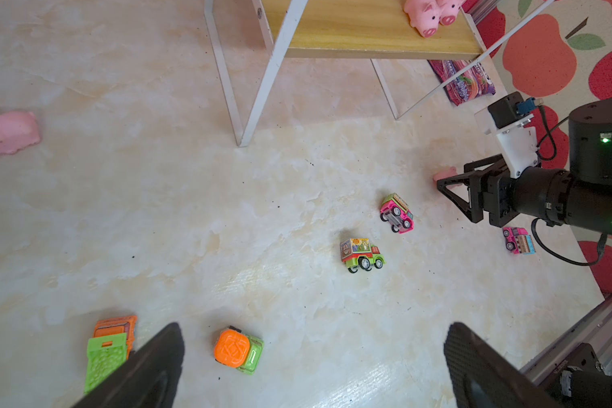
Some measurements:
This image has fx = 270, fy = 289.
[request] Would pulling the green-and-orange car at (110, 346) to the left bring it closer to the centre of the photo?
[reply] No.
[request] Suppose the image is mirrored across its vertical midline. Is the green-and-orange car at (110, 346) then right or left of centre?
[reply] Right.
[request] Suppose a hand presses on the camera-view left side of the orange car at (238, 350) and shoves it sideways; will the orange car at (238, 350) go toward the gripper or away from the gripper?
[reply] Toward the gripper.
